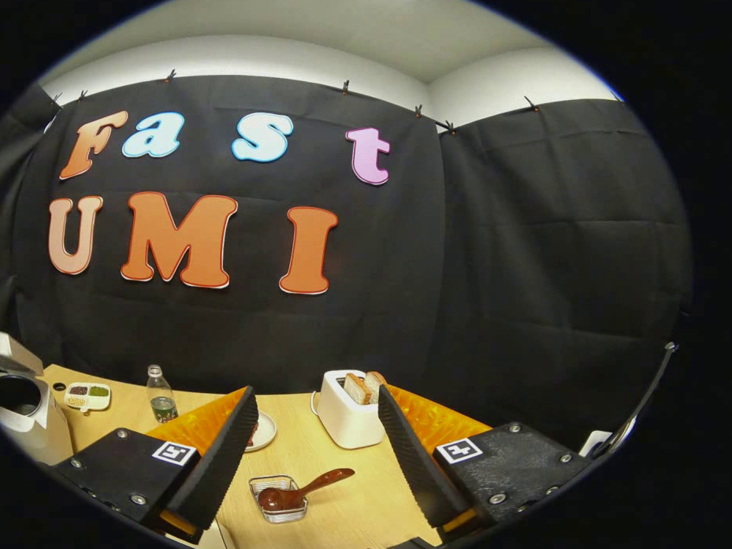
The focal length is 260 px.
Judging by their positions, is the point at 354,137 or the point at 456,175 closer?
the point at 354,137

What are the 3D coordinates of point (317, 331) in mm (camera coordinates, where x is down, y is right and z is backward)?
(214, -154, -807)

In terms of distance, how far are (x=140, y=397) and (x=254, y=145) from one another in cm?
97.8

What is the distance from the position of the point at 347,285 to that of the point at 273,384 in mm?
467

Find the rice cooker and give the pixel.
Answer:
(18, 406)

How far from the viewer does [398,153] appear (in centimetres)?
92.5

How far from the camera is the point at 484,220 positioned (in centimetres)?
91.6

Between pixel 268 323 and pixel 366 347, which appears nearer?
pixel 268 323

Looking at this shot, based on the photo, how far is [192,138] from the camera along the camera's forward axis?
0.555 m

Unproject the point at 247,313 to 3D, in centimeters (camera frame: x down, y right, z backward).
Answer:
(13.4, -35.5, -69.4)

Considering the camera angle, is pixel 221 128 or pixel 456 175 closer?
pixel 221 128

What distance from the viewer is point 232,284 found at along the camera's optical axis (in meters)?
0.669

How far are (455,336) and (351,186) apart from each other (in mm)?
743

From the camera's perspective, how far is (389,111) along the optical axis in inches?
35.43

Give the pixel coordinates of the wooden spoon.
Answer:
[295,498]

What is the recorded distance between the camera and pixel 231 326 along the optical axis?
0.674m

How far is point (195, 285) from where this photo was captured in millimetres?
616

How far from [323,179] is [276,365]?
71.9 cm

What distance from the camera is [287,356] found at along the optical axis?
2.499 ft
